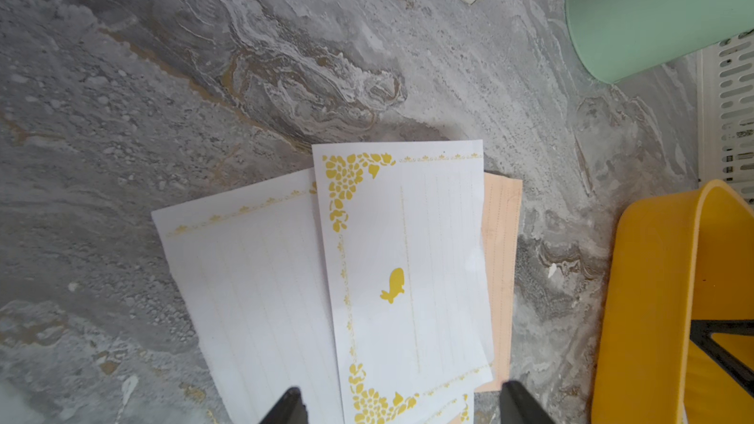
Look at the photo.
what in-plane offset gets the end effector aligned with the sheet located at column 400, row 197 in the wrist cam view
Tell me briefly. 0.1 inches left and 0.6 inches up.
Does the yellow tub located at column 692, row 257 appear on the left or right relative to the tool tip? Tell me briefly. For the yellow tub, it's right.
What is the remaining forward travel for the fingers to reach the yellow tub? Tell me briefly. About 4.9 inches.
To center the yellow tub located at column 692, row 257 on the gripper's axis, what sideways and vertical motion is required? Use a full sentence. It's 7.9 inches right and 1.4 inches down in the gripper's frame.
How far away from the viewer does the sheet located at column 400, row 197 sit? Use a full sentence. The sheet located at column 400, row 197 sits about 7.1 inches away.
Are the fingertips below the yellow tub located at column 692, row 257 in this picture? Yes.
